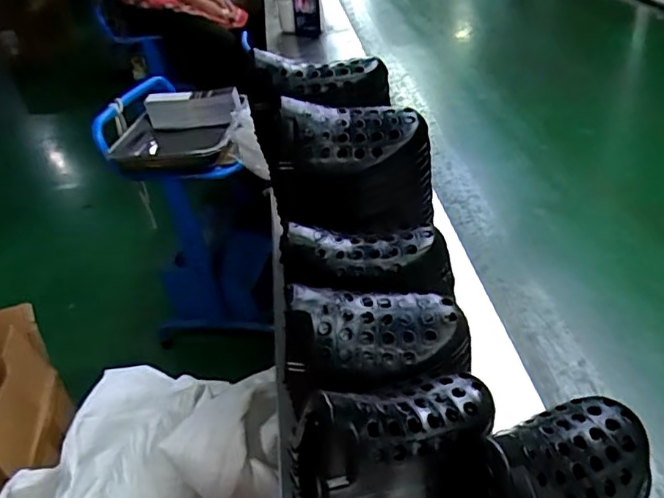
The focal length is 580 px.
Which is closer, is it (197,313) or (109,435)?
(109,435)

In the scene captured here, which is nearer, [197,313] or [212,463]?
[212,463]

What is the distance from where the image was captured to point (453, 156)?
0.940 m

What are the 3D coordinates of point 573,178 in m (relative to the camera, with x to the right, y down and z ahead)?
(0.368, -0.108, 0.861)

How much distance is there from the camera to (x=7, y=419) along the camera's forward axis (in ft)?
3.242

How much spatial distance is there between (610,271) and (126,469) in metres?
0.639

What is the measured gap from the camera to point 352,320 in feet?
1.484

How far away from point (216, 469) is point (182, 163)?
809 millimetres

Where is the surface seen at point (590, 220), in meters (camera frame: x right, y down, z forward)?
(0.347, -0.039, 0.758)

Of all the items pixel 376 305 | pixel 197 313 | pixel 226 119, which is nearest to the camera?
pixel 376 305

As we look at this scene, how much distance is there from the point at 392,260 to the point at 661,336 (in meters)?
0.308

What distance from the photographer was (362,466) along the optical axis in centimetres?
35.3

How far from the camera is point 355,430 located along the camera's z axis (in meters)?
0.350

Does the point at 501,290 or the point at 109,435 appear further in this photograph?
the point at 109,435

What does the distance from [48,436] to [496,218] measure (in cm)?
85.6

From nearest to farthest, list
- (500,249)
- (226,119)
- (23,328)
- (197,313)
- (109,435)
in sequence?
(500,249) → (109,435) → (23,328) → (226,119) → (197,313)

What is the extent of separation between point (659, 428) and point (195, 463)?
1.520 feet

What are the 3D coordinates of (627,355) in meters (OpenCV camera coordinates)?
(0.294, 0.106, 0.560)

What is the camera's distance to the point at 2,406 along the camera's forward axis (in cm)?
98.9

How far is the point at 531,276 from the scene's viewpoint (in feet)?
2.213

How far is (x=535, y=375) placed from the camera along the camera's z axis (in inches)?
22.20

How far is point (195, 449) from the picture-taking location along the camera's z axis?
2.090ft

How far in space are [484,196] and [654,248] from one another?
235 millimetres
